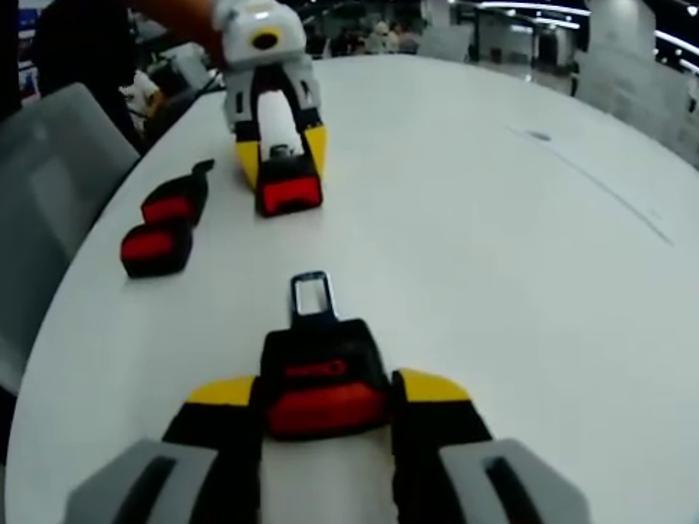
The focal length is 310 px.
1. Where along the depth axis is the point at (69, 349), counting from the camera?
The depth is 14 centimetres.
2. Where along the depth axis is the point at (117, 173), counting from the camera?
The depth is 37 centimetres.
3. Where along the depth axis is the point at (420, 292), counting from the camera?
The depth is 17 centimetres.
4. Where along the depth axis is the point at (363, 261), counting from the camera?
The depth is 20 centimetres.
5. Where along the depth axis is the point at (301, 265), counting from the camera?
The depth is 19 centimetres.
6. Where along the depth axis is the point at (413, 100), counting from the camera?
The depth is 53 centimetres.
